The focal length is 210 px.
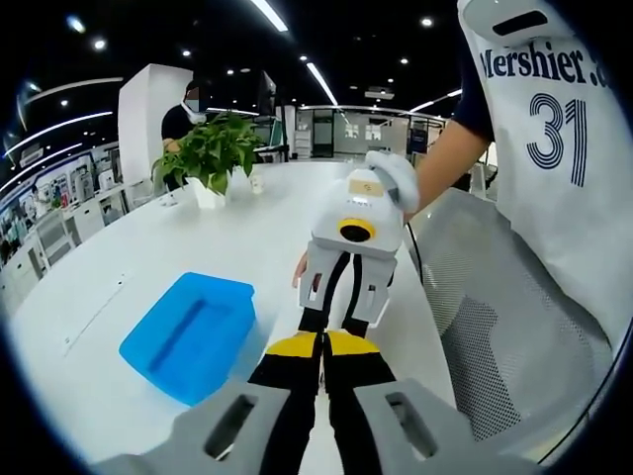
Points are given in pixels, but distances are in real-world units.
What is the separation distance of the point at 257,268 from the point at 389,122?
6077 mm

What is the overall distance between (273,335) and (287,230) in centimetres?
31.1

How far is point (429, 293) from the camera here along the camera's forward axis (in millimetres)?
323

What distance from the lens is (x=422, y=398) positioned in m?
0.043

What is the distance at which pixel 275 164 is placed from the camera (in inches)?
64.72

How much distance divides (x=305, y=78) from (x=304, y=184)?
453.4 cm

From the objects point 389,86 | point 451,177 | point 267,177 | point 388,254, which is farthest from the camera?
point 389,86

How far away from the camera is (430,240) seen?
376mm

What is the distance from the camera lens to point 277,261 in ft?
1.271

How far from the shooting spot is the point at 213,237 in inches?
18.77

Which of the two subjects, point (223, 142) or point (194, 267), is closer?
point (194, 267)

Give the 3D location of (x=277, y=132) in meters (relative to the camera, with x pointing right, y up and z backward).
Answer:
(-0.383, 0.948, -1.671)

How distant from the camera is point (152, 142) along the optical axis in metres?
1.893

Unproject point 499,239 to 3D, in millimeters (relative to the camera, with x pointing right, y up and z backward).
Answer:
(271, -3, -229)

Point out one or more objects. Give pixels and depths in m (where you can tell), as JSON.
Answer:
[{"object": "person", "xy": [183, 113], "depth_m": 1.062}, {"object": "white pillar", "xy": [149, 110]}, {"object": "potted plant", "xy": [209, 152], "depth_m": 0.513}, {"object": "grey mesh chair", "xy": [495, 328]}, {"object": "white jersey", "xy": [554, 130]}]

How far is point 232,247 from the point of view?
0.431 metres

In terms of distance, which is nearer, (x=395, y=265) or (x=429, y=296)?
(x=395, y=265)

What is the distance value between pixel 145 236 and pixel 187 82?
3.439 metres
